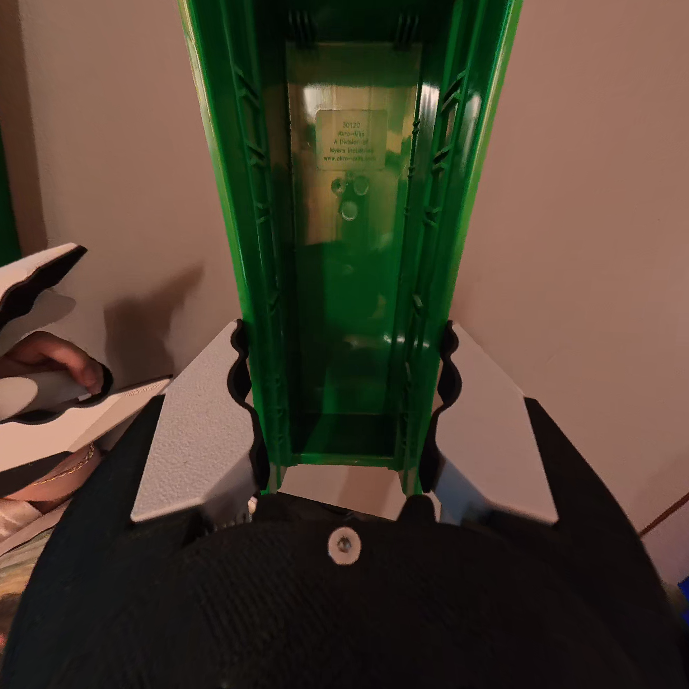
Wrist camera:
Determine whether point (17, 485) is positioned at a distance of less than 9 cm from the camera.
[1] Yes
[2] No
[2]
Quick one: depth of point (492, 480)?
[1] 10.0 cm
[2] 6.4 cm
[2]
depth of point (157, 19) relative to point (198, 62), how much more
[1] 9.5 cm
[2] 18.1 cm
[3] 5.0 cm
[1]
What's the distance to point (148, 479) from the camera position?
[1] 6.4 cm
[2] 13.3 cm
[1]
